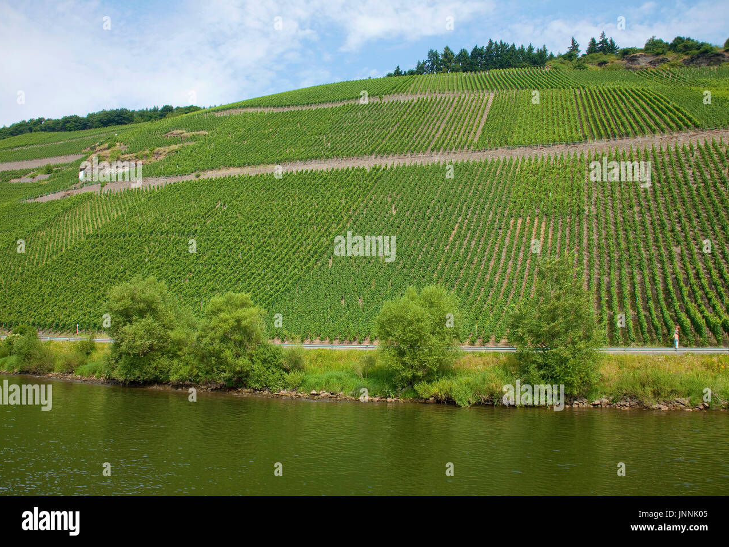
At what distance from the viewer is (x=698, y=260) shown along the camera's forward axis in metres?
44.1

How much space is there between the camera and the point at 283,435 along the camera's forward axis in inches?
1117

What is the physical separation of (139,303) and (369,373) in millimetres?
20625

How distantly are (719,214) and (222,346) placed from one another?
47.9 metres

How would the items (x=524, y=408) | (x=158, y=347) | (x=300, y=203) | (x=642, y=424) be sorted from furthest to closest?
1. (x=300, y=203)
2. (x=158, y=347)
3. (x=524, y=408)
4. (x=642, y=424)

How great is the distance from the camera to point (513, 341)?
3540cm

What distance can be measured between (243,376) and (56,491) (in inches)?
773

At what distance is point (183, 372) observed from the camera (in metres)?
41.9

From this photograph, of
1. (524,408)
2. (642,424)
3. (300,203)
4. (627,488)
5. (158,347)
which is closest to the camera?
(627,488)

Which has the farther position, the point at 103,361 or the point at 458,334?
the point at 103,361

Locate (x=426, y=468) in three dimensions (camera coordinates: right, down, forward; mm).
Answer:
(2940, 9213, 23686)

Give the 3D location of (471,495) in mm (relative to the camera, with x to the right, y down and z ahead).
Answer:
(4405, 9081, 20576)

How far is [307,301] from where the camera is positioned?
172ft

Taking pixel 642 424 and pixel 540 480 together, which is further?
pixel 642 424

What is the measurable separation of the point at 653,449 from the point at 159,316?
37.1 metres

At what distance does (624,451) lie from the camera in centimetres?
2445

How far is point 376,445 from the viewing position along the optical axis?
1049 inches

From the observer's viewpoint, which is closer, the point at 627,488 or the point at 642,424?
the point at 627,488

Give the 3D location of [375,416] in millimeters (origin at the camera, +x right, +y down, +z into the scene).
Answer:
(703, 9252, 32562)

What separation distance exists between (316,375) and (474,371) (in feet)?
40.1

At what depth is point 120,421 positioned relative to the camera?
31.7 meters

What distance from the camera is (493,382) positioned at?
34808mm

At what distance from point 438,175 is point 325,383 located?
41147 mm
